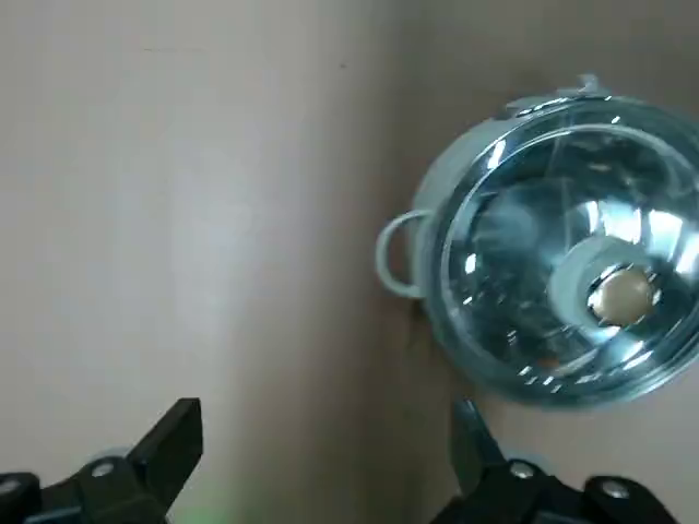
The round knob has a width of 36 mm.
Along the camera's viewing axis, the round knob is 254 mm out.
